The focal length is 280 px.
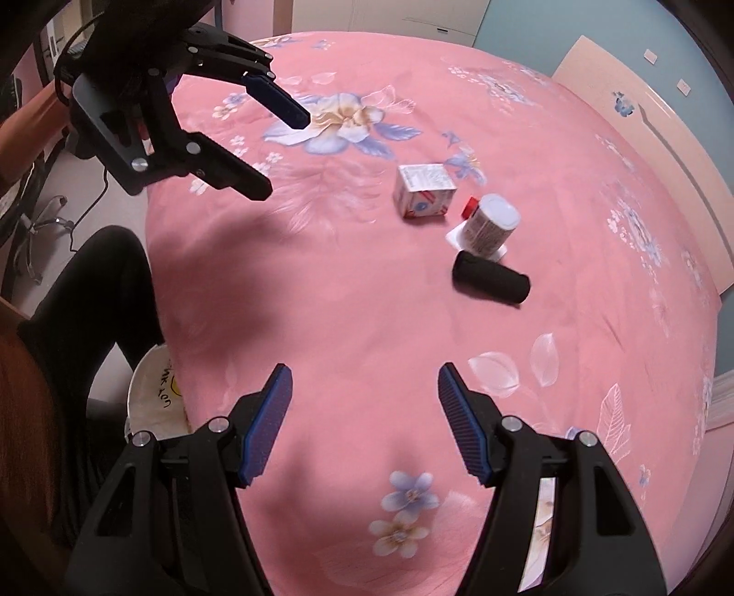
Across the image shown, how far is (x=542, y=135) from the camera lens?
19.49 inches

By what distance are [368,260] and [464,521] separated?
0.25 m

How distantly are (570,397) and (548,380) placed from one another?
41 millimetres

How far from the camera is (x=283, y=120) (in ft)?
0.55

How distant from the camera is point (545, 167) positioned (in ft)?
1.36

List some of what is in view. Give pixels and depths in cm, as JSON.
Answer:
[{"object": "box", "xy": [425, 190], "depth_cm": 26.3}, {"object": "white trash bin", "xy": [154, 394], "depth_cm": 44.6}]

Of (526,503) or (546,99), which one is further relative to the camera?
(546,99)

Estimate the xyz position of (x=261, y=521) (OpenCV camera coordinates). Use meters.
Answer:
(-0.083, 0.179, 0.163)

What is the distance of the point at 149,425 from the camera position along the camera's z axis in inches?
15.64

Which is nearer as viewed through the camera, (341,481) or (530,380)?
(341,481)

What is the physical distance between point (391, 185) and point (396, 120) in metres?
0.16

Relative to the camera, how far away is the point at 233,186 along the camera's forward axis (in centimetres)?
12.3

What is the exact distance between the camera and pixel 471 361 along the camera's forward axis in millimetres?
233

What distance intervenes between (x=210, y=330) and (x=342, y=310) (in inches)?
4.58

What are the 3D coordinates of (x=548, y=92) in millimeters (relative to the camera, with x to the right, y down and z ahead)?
(855, -961, 809)

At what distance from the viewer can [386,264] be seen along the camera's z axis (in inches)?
10.32

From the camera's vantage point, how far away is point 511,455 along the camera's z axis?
6.2 cm

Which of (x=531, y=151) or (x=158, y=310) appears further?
(x=531, y=151)
